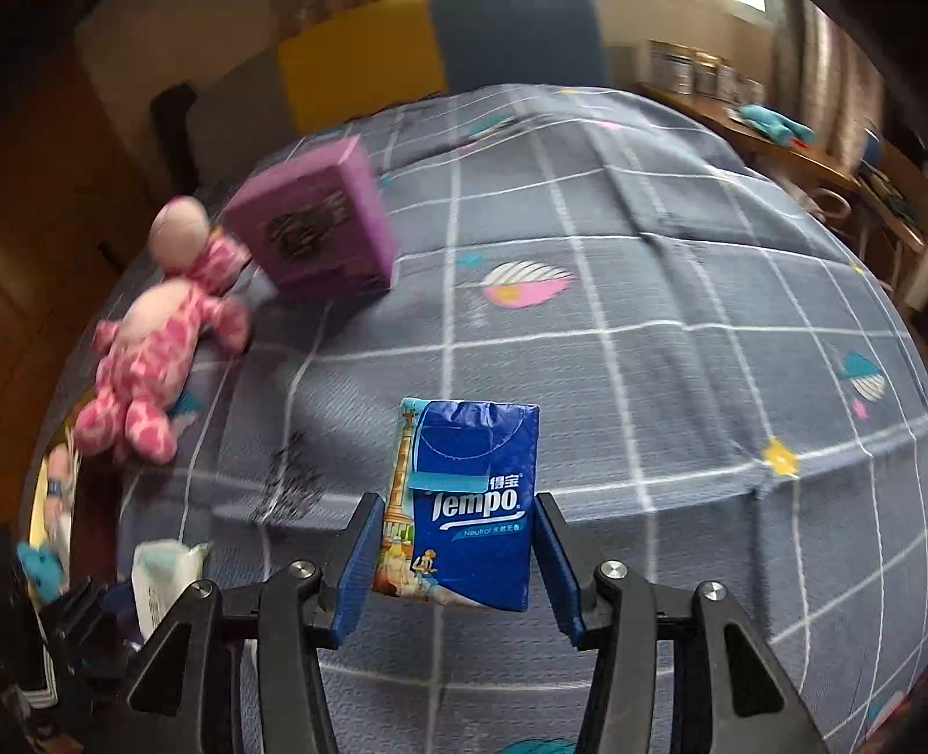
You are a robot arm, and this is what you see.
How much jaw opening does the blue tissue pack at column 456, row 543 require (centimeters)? 4.6 centimeters
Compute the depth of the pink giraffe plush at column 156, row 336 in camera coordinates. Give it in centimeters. 22.0 centimeters
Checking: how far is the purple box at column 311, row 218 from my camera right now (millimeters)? 208 millimeters
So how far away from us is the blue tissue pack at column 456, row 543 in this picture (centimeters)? 10.3 centimeters
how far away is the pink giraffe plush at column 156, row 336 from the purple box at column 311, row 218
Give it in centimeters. 17.1 centimeters
